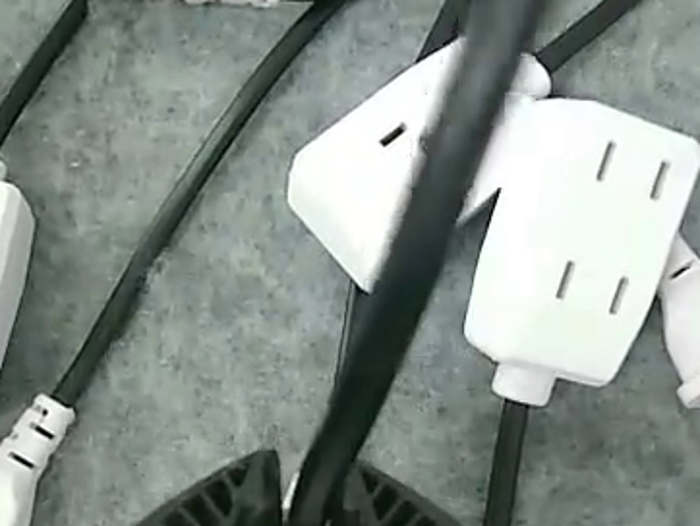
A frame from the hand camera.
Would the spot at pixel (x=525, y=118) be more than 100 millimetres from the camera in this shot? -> yes
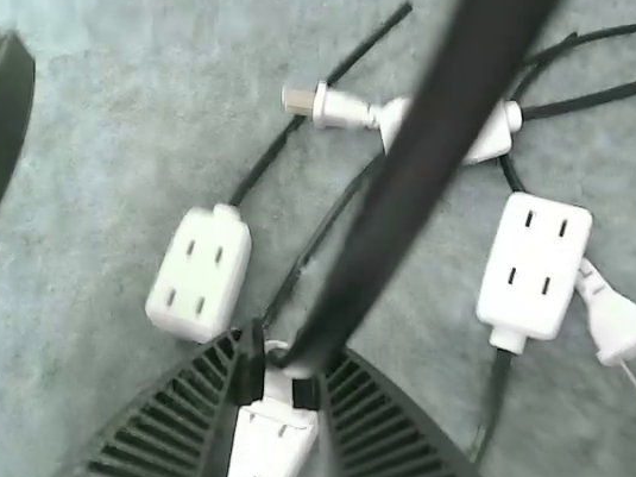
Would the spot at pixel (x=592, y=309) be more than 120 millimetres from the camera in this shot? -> yes
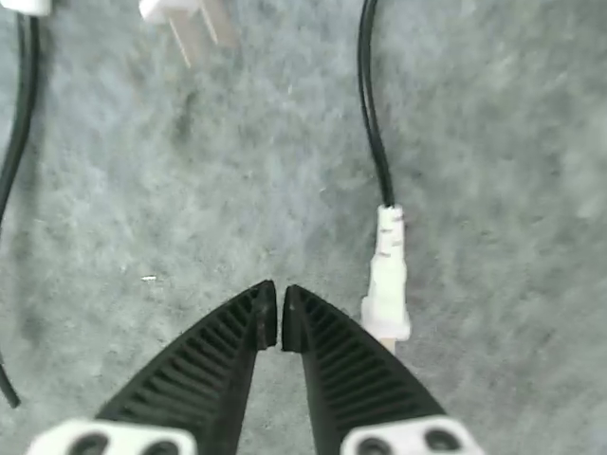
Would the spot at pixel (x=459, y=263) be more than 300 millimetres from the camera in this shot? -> no
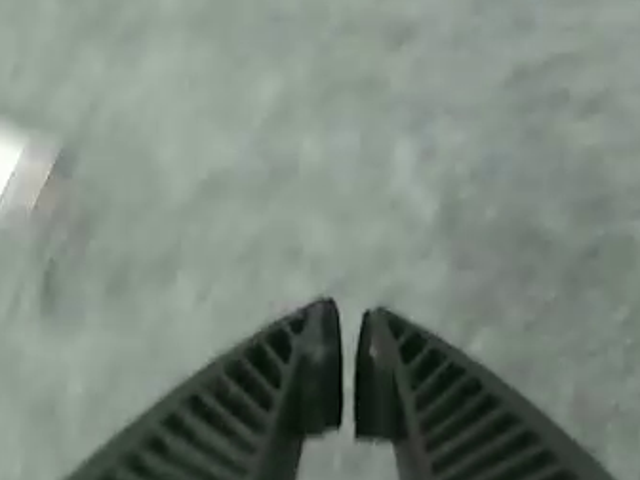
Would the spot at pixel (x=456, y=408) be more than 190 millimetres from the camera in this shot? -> no
